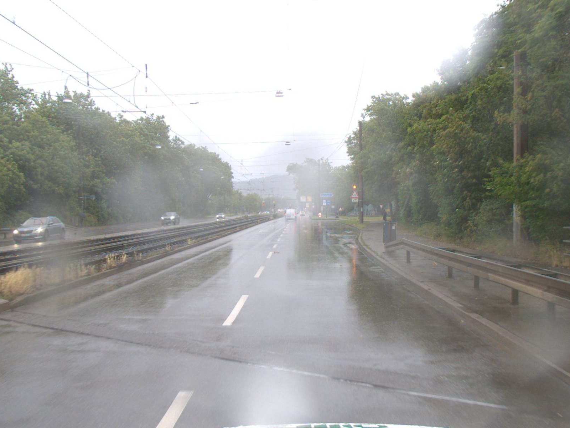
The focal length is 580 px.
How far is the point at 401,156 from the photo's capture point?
154 feet

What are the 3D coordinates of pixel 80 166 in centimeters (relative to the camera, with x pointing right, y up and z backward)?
(-2275, 511, -6536)

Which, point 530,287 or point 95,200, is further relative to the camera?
point 95,200

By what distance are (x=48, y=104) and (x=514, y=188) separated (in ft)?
245

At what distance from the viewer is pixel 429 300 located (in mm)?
10276

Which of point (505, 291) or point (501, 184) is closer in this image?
point (505, 291)

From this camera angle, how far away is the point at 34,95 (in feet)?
224

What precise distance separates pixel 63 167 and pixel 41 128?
15.2ft

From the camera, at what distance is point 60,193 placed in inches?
2271

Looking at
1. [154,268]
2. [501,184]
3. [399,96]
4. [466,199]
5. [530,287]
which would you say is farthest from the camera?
[399,96]

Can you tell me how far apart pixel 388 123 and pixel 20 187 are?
38.8m

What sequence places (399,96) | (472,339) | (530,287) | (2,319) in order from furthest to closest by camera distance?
(399,96) → (2,319) → (530,287) → (472,339)

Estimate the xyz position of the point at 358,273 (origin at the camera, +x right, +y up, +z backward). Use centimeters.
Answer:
(890, -683, -6870)

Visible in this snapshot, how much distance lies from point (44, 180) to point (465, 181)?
43738 millimetres

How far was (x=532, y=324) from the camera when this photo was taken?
743cm

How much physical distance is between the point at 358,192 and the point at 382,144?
751 cm

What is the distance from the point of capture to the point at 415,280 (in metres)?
12.7

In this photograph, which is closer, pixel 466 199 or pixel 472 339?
pixel 472 339

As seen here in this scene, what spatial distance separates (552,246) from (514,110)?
409 centimetres

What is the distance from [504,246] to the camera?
60.9 feet

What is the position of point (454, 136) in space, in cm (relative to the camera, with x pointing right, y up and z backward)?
(686, 298, -2295)

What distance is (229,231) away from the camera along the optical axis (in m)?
41.5

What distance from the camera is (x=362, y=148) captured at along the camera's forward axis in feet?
250
